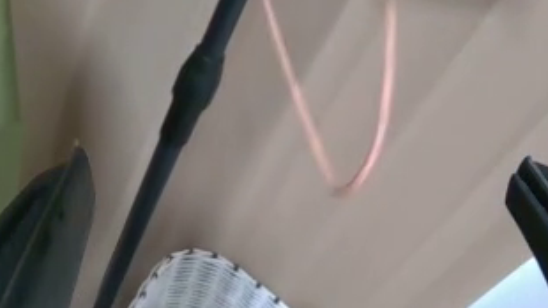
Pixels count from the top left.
Input: Let me know the depth of the spot at pixel (89, 48). [inches]
Output: 27
Input: How far is the spot at pixel (467, 119) from the spot at pixel (89, 48) (inches)?
Output: 20
Input: In this image, is the spot at pixel (368, 107) over 53 inches away from the camera? Yes or no?
Output: No
Input: how far the spot at pixel (274, 55) from the spot at pixel (532, 75)
[inches]
Output: 14
Input: The spot at pixel (147, 117) to the spot at pixel (368, 107), how far (inches)?
Output: 12
Input: Say the depth of the spot at pixel (274, 55). [inches]
Output: 30
